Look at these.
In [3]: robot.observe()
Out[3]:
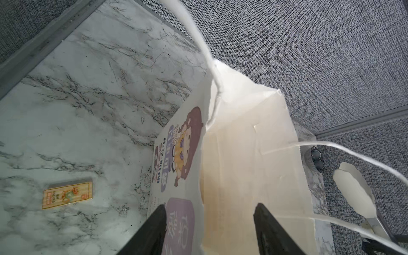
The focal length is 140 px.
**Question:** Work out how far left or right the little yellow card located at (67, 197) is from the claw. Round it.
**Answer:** left 23 cm

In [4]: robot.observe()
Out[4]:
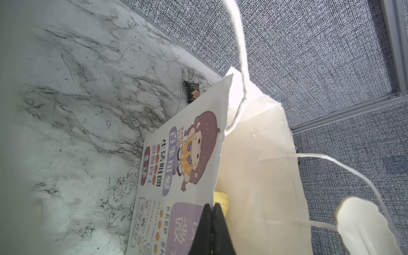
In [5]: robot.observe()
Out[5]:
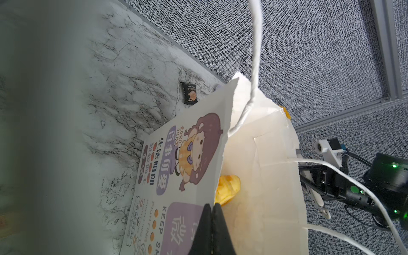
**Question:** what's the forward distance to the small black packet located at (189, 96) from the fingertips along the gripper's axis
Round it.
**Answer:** 38 cm

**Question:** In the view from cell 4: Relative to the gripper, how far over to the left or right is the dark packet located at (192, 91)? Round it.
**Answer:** left 5 cm

